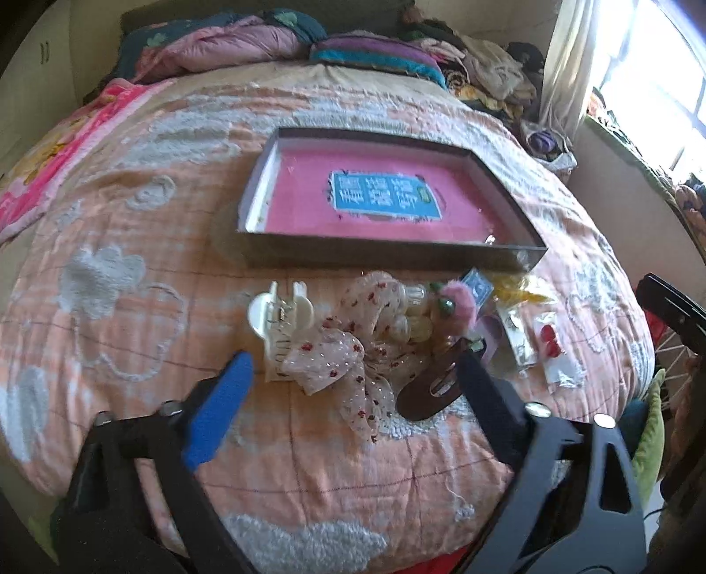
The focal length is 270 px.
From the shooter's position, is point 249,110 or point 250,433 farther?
point 249,110

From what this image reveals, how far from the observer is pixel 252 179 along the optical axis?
9.35 inches

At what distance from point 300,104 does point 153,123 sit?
335mm

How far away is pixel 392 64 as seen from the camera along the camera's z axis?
87.9 cm

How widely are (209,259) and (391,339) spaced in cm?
16.6

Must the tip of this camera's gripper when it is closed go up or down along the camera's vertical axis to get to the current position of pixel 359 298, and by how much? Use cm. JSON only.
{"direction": "up", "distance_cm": 2.4}

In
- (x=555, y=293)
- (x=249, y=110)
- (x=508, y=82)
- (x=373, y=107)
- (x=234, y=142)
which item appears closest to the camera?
(x=555, y=293)

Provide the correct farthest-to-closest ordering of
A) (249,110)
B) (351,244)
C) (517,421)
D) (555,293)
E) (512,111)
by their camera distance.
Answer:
1. (512,111)
2. (249,110)
3. (555,293)
4. (351,244)
5. (517,421)

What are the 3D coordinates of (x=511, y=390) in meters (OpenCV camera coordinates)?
(0.052, 0.036, 0.072)

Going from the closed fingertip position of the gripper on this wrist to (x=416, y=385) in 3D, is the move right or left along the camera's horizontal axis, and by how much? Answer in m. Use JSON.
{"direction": "right", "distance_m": 0.044}

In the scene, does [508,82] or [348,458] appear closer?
[348,458]

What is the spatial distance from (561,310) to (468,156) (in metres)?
0.27

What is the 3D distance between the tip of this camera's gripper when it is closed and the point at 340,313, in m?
0.04

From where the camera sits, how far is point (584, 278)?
0.29m

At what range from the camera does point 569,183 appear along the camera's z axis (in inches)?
50.54

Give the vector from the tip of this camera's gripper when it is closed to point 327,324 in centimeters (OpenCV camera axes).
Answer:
(-1.5, -0.9, 3.1)

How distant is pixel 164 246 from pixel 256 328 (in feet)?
0.49

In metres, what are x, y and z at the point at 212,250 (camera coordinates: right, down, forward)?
(-0.125, -0.027, 0.221)

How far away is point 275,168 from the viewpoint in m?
0.31

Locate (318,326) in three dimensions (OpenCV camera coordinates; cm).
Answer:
(-2.0, 2.6, 15.6)

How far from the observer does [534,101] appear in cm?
120.6

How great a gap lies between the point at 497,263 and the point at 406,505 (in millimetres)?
226

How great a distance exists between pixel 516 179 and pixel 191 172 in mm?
540

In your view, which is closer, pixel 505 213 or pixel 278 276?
pixel 278 276

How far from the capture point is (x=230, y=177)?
0.944 feet

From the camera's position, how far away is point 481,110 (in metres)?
1.33

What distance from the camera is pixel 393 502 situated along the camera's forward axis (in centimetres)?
13.4
